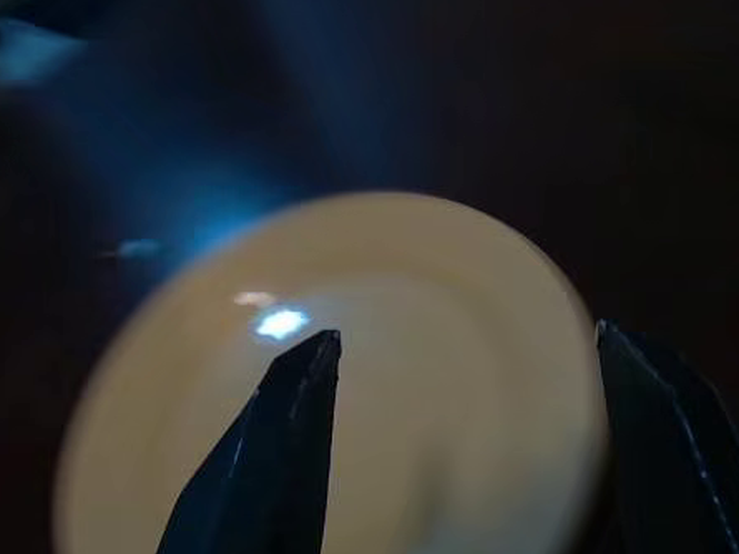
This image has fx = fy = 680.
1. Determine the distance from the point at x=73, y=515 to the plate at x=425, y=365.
136 mm
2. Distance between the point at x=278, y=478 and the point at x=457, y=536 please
137 mm
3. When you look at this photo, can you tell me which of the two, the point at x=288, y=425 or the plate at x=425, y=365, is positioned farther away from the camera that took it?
the plate at x=425, y=365
